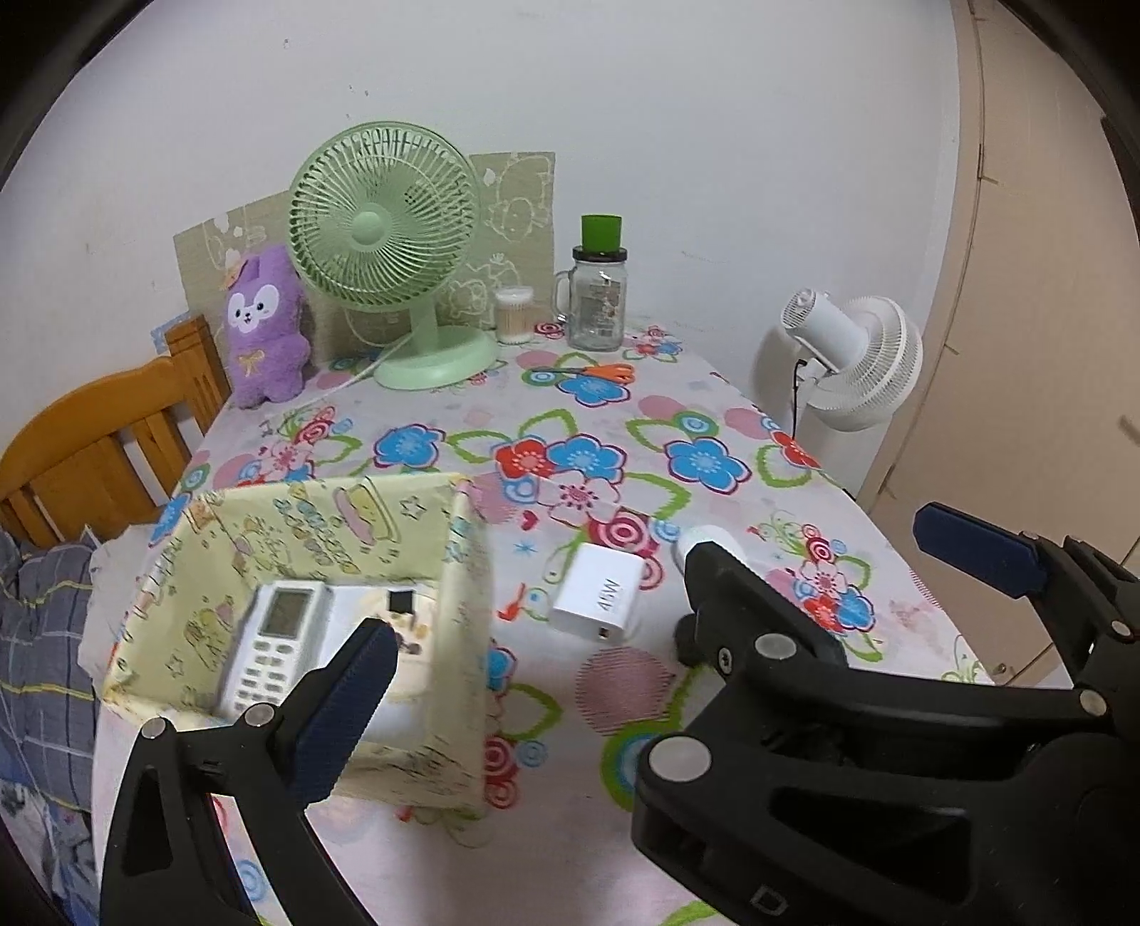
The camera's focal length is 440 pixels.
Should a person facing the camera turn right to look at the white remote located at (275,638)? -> yes
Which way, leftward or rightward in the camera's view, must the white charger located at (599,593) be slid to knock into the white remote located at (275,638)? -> leftward
